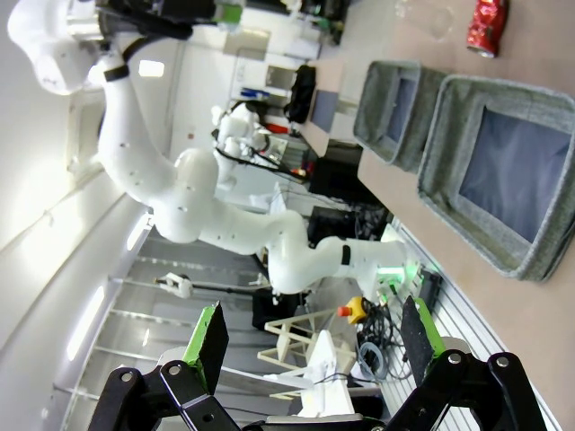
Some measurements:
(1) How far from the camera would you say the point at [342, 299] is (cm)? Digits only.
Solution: 299.2
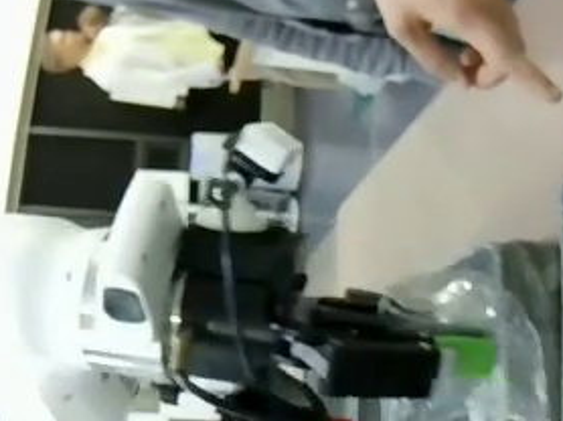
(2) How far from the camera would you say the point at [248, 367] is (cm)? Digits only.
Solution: 38.8
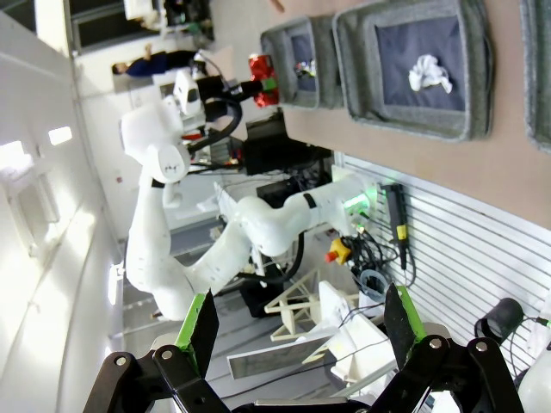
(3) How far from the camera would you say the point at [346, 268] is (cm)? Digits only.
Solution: 269.2
